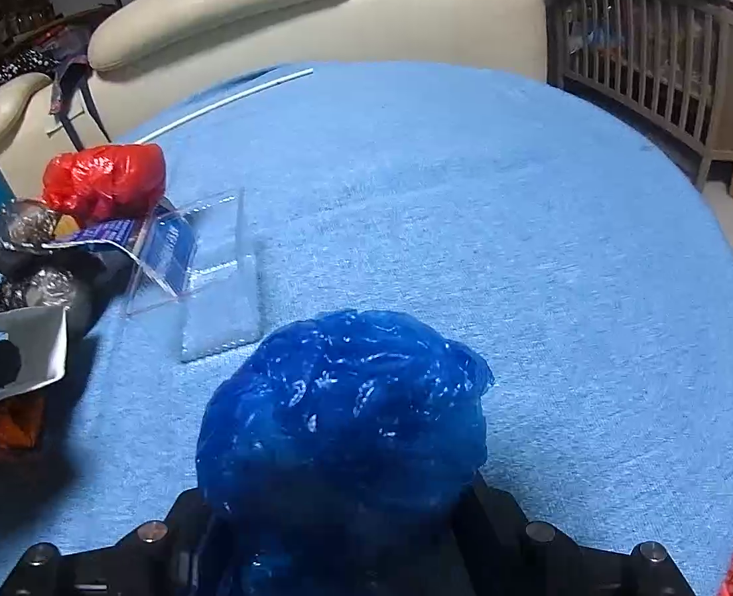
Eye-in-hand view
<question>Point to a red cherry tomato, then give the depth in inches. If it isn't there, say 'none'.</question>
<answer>none</answer>
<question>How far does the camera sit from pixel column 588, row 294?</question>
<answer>Pixel column 588, row 294 has a depth from the camera of 6.6 inches.</answer>
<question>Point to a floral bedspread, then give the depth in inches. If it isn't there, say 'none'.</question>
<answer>none</answer>
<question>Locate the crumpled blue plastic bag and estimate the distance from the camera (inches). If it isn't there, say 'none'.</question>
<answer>column 345, row 414, 3.2 inches</answer>
